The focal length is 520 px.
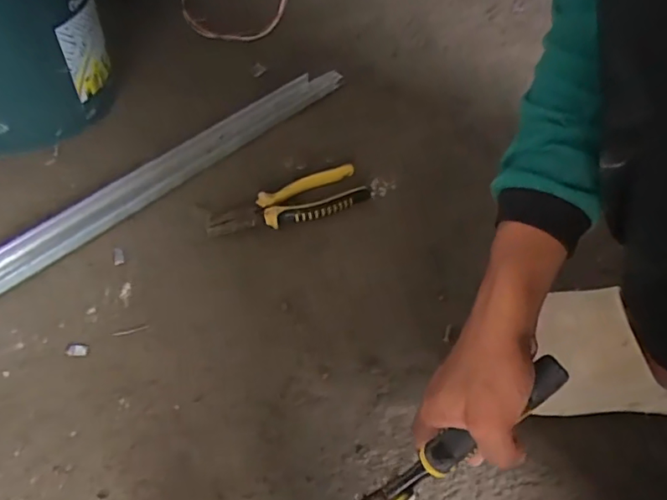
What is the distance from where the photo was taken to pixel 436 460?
0.339 meters

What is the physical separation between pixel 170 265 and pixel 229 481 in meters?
0.248

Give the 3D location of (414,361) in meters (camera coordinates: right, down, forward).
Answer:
(0.081, 0.112, 0.522)

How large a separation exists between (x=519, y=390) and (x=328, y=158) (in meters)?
0.477

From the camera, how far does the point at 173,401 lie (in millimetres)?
496

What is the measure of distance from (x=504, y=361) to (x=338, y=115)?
543 mm

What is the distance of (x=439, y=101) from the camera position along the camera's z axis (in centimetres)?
79.1

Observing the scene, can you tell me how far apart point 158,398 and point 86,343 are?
108 millimetres

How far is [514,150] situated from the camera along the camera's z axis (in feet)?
1.159

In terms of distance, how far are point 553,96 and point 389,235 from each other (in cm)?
31.0

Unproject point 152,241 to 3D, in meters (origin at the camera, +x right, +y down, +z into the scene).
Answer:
(-0.212, -0.010, 0.608)

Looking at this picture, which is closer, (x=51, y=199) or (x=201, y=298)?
(x=201, y=298)

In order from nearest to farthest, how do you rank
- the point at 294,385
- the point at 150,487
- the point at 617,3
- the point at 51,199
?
1. the point at 617,3
2. the point at 150,487
3. the point at 294,385
4. the point at 51,199

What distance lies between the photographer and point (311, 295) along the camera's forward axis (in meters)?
0.579

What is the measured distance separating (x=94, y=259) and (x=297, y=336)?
0.259 metres

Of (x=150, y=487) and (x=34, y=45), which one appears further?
(x=34, y=45)

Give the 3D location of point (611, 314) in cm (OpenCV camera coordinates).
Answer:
(23.8, 5.5, 44.7)

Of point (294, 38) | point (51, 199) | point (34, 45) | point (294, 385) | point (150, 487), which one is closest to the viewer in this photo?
point (150, 487)

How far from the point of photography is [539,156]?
336 mm

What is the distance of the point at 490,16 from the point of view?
0.929m

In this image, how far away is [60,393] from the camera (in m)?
0.508

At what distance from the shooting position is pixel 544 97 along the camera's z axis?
346 mm
